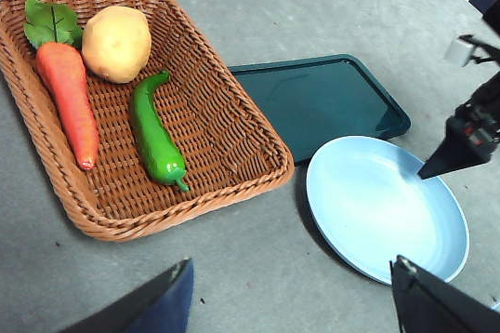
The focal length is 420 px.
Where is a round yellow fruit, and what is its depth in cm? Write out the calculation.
Pixel: (117, 43)
Opposite edges: (110, 81), (122, 7)
Size in the image = sqrt((122 - 110)**2 + (81 - 7)**2) = 75 px
Actual size ~ 7.9 cm
Depth = focal length * actual size / size in the image = 420 * 7.9 / 75 = 44.2 cm
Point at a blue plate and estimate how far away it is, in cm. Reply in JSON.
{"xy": [361, 241], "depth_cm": 44.8}
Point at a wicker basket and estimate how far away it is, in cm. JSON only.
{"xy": [232, 173], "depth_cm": 43.1}
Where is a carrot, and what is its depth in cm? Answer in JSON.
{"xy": [69, 97], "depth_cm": 37.7}
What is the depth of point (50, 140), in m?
0.318
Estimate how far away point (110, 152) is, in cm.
39.7
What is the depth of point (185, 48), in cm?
46.9
